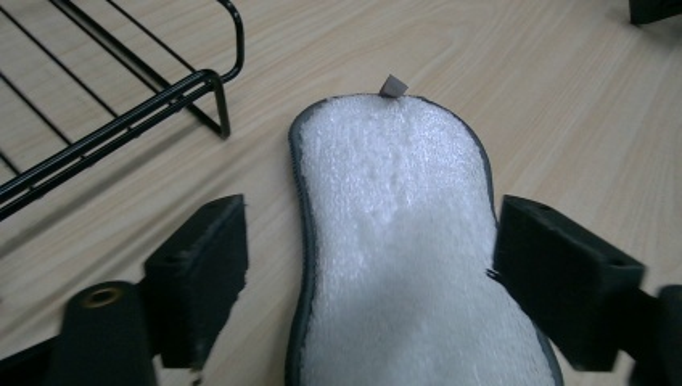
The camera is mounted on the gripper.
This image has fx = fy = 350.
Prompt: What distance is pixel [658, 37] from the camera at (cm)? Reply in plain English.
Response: Pixel [658, 37] has a depth from the camera of 27.0 centimeters.

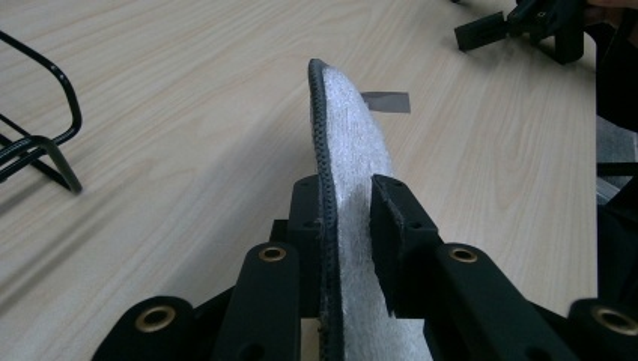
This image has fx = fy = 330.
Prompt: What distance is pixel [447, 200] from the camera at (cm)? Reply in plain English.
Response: Pixel [447, 200] has a depth from the camera of 20.9 centimeters.

